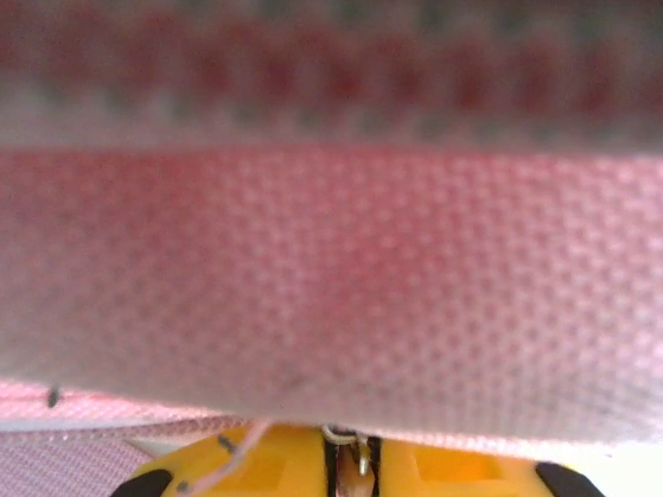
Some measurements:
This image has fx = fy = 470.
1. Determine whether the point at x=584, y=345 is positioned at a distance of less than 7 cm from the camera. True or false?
True.
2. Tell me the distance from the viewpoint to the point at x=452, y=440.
6.2 cm.
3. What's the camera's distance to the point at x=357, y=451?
7.7 cm.
